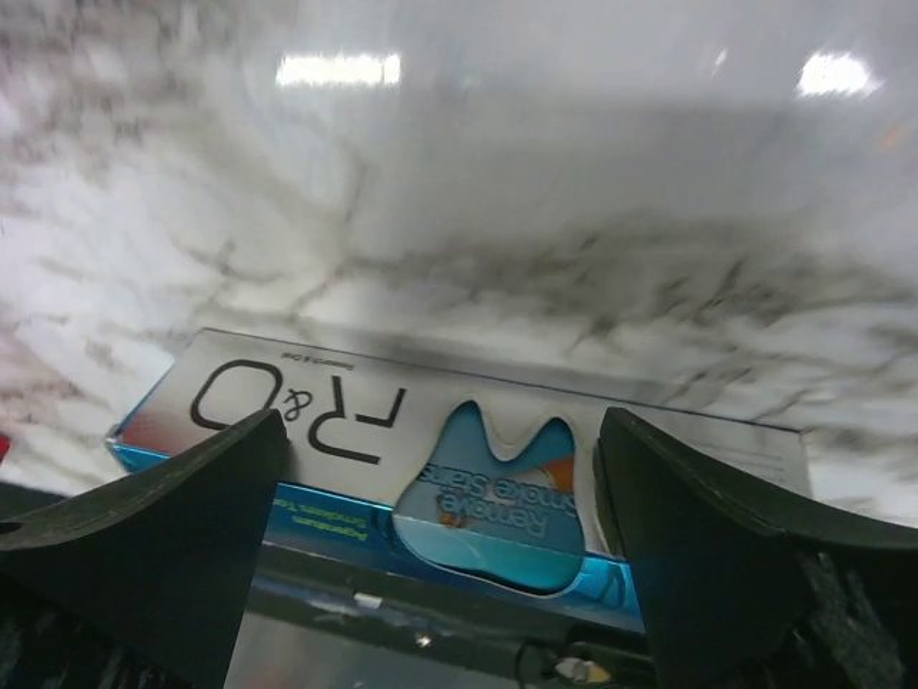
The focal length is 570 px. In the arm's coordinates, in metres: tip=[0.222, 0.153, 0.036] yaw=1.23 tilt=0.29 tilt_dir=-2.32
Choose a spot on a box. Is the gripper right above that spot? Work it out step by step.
Box: at (438, 474)
Going straight down, the gripper lands at: (463, 359)
Gap right in the picture ≈ 0.003 m
Gap up in the picture ≈ -0.006 m
Picture right, in the arm's axes = (cos(yaw), sin(yaw)) = (cos(1.23), sin(1.23)) = (0.334, 0.942)
Picture up, in the arm's axes = (-sin(yaw), cos(yaw)) = (-0.942, 0.334)
Move = gap right × picture right + gap up × picture up = 0.003 × (0.334, 0.942) + (-0.006) × (-0.942, 0.334) = (0.007, 0.001) m
New position = tip + move = (0.222, 0.153) + (0.007, 0.001) = (0.229, 0.154) m
Distance to move = √(0.007² + 0.001²) = 0.007 m
Lined up (within 0.02 m)? 0.007 < 0.02, so yes
